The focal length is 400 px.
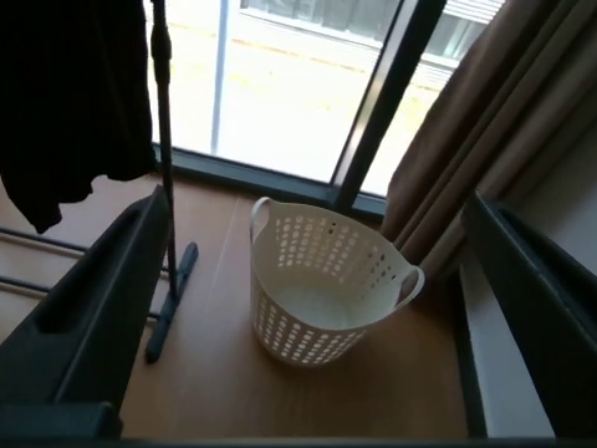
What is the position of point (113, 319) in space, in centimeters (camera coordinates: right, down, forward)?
(-5.4, 2.8, 11.5)

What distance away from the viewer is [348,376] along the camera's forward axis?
1186mm

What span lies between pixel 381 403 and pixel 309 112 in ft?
3.407

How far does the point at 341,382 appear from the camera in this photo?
1169 millimetres

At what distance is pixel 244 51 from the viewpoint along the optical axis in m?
1.407

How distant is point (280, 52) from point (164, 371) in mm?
1089

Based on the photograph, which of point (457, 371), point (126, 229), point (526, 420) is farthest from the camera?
point (457, 371)

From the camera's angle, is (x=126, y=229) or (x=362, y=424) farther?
(x=362, y=424)

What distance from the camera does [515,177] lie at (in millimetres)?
1032

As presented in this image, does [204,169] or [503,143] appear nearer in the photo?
[503,143]

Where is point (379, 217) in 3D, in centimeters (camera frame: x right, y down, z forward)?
(32.4, -2.6, 160.9)

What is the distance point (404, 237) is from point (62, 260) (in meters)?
1.126

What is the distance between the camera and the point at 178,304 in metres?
1.217

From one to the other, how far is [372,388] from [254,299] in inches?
18.08

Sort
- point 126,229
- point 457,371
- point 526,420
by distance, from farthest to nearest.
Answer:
point 457,371, point 526,420, point 126,229

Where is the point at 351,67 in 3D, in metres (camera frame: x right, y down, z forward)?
(0.183, -0.542, 1.398)

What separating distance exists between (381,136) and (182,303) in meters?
0.798

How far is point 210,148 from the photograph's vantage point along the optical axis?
171.7 centimetres

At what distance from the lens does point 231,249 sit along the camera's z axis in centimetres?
140.7

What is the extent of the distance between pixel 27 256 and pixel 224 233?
0.623 meters

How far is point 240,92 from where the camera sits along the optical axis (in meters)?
1.518

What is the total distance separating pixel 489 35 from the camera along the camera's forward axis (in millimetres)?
944

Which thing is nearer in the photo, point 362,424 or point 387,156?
point 362,424
